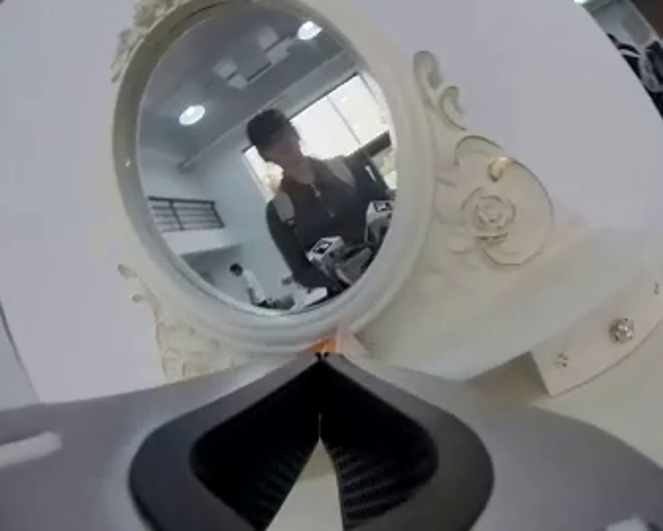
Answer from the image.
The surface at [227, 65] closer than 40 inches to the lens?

yes

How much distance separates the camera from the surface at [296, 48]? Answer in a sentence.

The camera is separated from the surface at [296, 48] by 15.0 inches.

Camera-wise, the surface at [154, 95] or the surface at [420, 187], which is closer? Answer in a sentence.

The surface at [154, 95] and the surface at [420, 187] differ in depth, and the closer of them is the surface at [420, 187].

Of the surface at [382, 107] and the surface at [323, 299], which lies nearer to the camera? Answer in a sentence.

Of the surface at [382, 107] and the surface at [323, 299], the camera is closer to the surface at [382, 107].

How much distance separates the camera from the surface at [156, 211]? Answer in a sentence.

The image puts the surface at [156, 211] at a depth of 18.8 inches.

